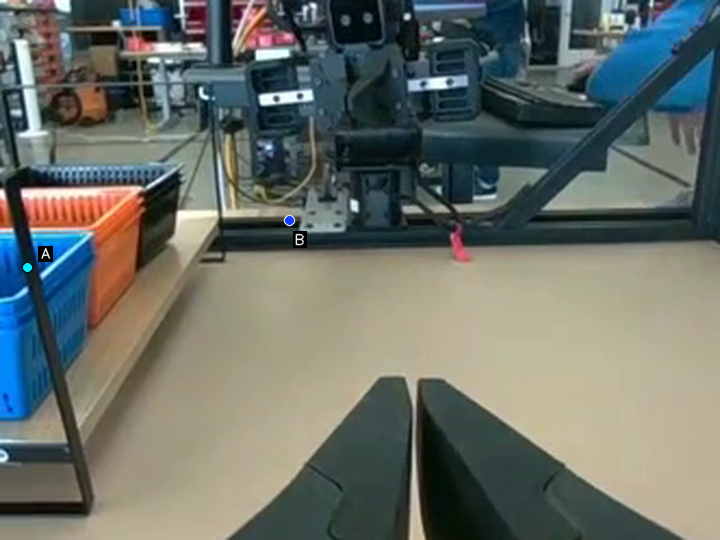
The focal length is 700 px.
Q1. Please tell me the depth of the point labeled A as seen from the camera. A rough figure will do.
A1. 331 millimetres

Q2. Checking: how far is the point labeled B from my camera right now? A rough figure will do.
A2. 766 millimetres

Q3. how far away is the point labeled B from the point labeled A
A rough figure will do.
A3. 446 millimetres

